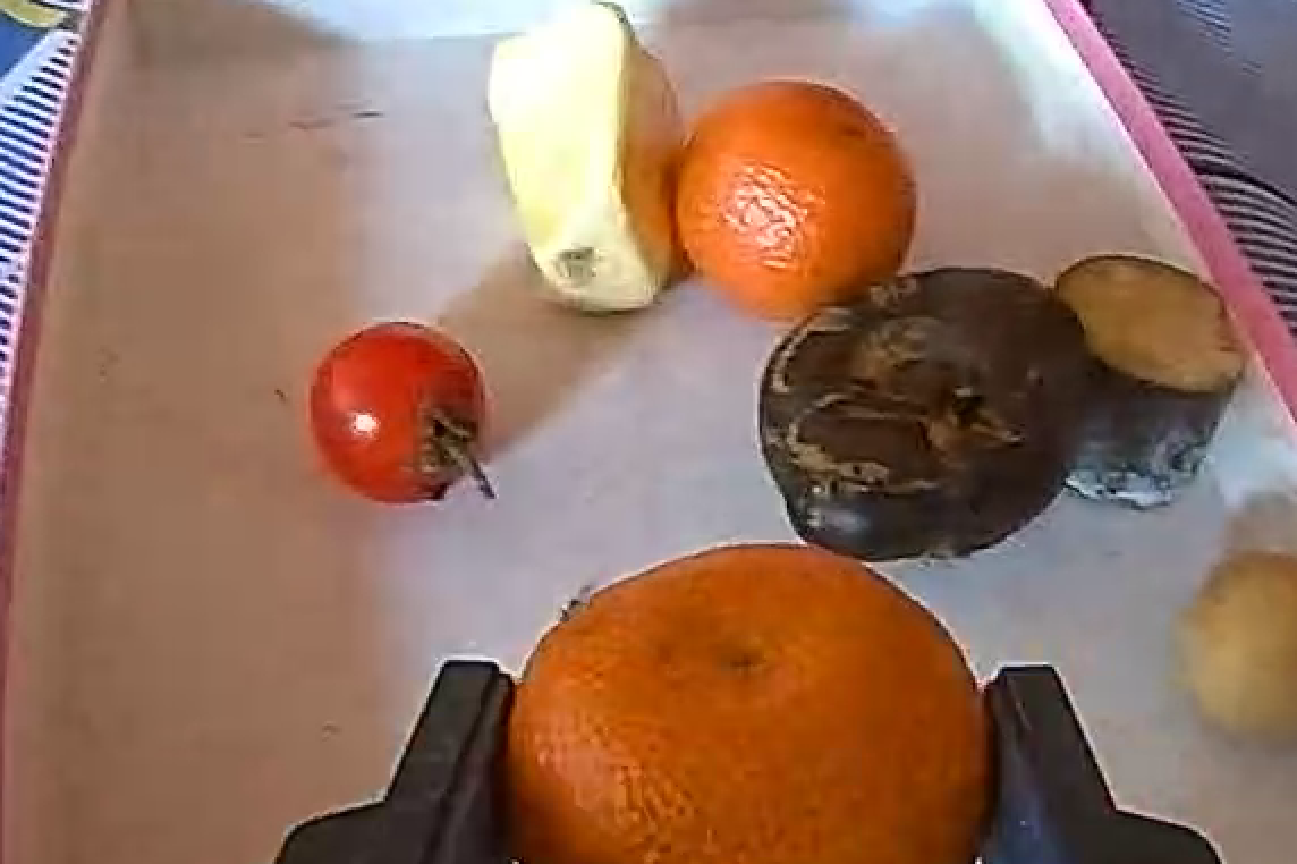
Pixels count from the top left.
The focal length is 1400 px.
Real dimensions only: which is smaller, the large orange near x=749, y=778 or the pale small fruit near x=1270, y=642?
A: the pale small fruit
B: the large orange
A

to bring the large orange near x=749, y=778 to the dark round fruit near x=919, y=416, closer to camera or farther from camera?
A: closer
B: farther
B

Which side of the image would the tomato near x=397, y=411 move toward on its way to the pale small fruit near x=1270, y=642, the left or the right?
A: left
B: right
B

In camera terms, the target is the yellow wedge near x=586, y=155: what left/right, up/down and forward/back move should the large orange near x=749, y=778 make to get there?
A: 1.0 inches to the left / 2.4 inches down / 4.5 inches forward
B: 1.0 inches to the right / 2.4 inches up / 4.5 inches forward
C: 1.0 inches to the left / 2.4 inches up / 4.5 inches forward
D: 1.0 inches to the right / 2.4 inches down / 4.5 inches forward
C

